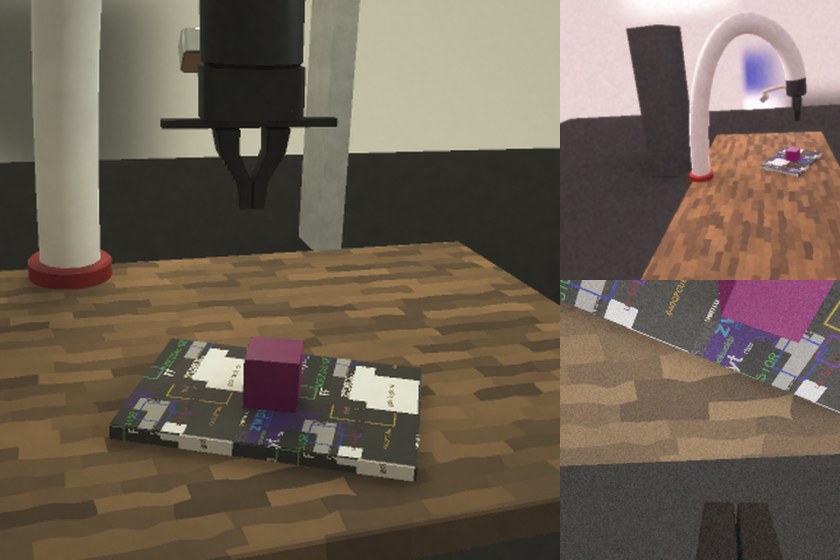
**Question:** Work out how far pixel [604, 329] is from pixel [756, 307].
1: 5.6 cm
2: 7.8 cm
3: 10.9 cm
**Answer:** 3: 10.9 cm

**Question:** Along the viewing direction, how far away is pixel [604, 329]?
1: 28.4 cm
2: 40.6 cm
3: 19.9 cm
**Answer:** 1: 28.4 cm

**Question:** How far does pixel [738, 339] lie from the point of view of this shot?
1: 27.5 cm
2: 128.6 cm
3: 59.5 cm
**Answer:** 1: 27.5 cm

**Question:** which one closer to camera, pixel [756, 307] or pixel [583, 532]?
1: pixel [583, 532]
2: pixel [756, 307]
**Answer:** 2: pixel [756, 307]

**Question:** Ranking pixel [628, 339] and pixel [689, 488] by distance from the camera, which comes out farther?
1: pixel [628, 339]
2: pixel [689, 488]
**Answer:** 2: pixel [689, 488]

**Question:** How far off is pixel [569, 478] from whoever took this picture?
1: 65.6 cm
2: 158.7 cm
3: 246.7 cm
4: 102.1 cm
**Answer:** 2: 158.7 cm

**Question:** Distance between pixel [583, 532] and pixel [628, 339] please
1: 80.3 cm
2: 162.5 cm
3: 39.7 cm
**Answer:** 2: 162.5 cm

